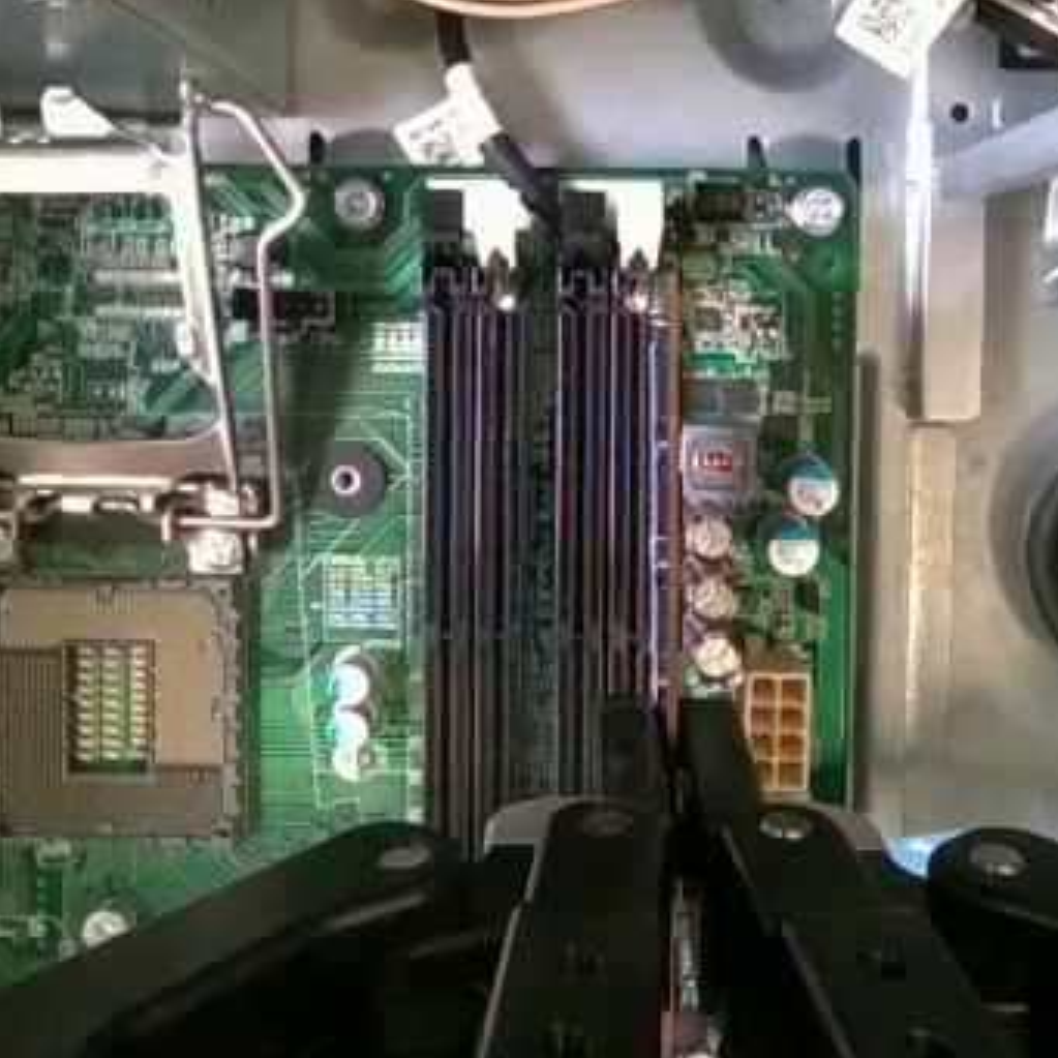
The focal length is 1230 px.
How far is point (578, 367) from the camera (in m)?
0.187
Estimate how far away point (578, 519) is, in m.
0.188
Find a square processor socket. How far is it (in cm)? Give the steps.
Position in the image: (110, 674)
Opposite edges: (108, 833), (112, 582)
Apparent span = sqrt((112 - 108)^2 + (833 - 582)^2) = 251 px
Actual span ≈ 4.1 cm
Distance from the camera = focal length * actual span / apparent span = 1230 * 4.1 / 251 = 20.1 cm
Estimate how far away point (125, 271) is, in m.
0.192
